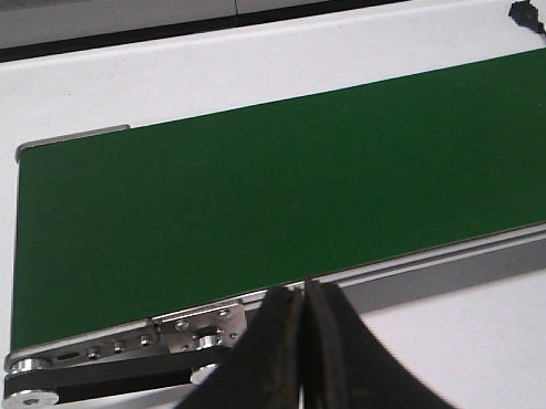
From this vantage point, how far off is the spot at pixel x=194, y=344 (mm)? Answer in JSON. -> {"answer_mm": 332}
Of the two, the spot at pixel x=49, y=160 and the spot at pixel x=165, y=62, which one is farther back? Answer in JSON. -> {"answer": "spot at pixel x=165, y=62"}
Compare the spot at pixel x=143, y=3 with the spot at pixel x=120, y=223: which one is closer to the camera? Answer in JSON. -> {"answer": "spot at pixel x=120, y=223"}
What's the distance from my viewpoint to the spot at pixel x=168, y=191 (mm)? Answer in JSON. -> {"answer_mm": 365}
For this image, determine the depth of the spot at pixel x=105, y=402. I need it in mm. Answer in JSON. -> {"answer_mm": 358}
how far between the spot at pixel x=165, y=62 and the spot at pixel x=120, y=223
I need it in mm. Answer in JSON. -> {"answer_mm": 241}
